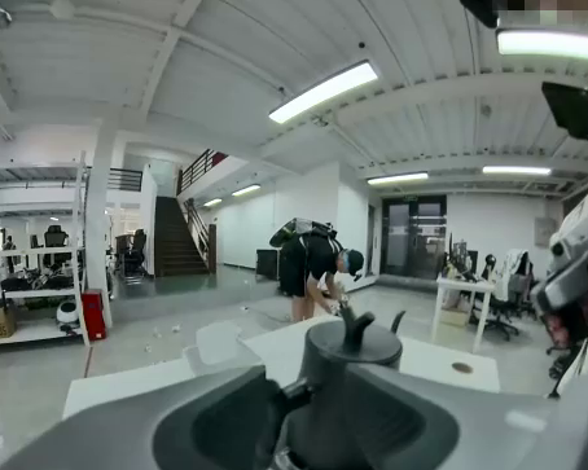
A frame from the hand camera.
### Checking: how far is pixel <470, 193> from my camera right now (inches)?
Roughly 156.5 in.

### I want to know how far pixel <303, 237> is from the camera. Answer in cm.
Roughly 191.3 cm.

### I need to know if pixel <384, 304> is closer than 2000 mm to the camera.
No.

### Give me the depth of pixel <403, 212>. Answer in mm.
Roughly 5132 mm.

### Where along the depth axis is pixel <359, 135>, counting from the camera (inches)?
Roughly 118.7 in.

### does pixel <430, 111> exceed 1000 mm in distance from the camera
Yes.

